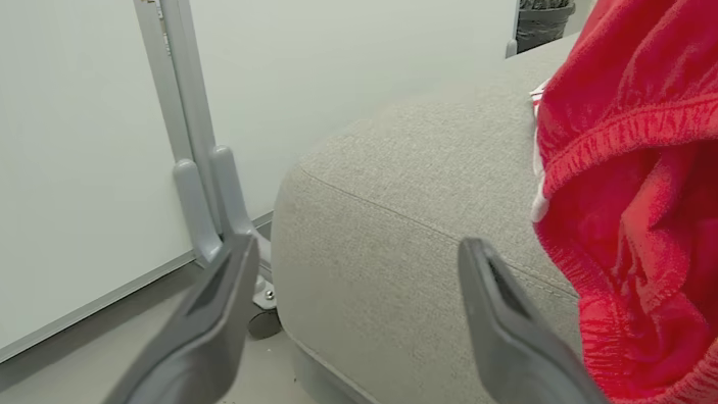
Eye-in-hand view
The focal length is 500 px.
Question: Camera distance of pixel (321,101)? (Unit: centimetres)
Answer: 94.2 centimetres

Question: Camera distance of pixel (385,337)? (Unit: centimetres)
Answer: 44.6 centimetres

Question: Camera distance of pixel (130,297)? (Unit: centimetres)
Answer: 84.2 centimetres

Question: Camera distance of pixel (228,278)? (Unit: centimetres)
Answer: 9.4 centimetres

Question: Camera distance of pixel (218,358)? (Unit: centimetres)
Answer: 7.9 centimetres

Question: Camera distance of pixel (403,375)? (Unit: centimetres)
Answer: 44.7 centimetres

